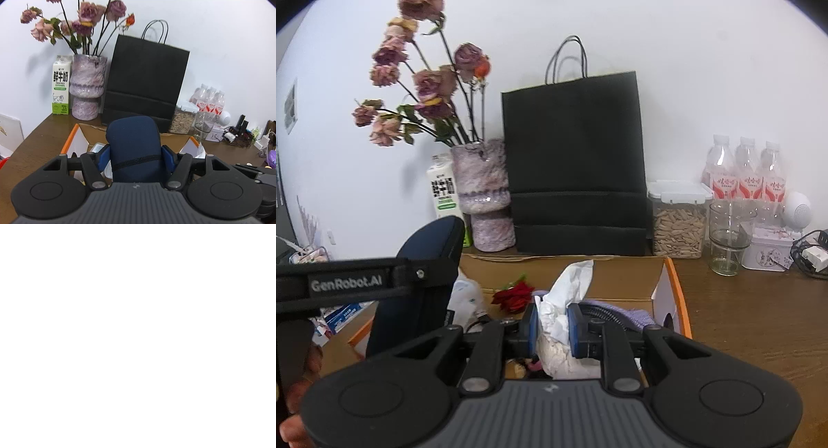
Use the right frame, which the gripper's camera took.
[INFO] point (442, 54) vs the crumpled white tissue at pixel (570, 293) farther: point (442, 54)
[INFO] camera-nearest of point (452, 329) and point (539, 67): point (452, 329)
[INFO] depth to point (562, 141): 0.413 m
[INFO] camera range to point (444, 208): 0.572 m
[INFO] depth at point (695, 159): 0.440 m
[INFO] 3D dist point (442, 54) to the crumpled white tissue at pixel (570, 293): 0.712 m
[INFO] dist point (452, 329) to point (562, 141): 0.394 m
